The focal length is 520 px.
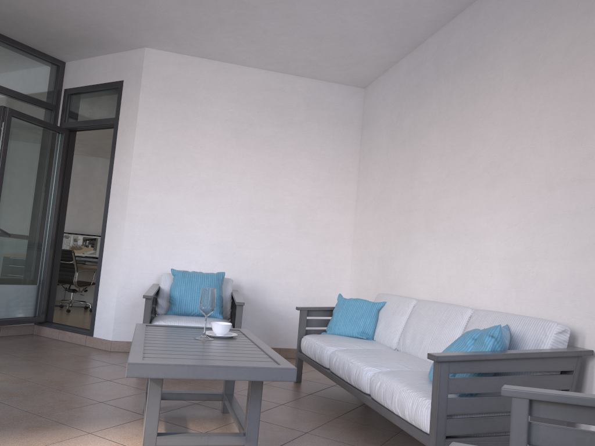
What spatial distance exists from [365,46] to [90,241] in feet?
21.5

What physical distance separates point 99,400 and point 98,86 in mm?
3351

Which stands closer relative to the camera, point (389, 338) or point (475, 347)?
point (475, 347)

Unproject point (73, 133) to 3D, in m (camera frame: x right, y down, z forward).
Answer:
(-2.42, -0.97, 5.57)

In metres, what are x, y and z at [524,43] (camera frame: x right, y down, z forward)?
(1.37, -1.08, 3.10)

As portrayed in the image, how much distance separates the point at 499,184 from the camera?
3185 millimetres

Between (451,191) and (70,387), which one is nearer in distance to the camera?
(70,387)

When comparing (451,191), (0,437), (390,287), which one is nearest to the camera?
(0,437)

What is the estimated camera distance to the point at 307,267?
5280 mm

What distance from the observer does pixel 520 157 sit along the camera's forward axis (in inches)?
119

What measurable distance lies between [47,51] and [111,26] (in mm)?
1160

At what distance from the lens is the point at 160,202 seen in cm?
493

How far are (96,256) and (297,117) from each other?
17.9 feet

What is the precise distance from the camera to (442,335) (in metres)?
3.12

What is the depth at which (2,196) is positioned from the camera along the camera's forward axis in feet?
15.6

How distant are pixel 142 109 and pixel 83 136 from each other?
3286 millimetres

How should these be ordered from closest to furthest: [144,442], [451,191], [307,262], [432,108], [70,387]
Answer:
[144,442] → [70,387] → [451,191] → [432,108] → [307,262]

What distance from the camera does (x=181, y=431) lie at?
2721 millimetres

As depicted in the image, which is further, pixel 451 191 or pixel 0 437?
pixel 451 191

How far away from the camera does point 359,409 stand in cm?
346

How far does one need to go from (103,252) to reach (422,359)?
321 cm

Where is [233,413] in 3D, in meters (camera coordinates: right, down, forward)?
(-0.35, 1.02, 2.77)

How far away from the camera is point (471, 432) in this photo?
2.17 meters
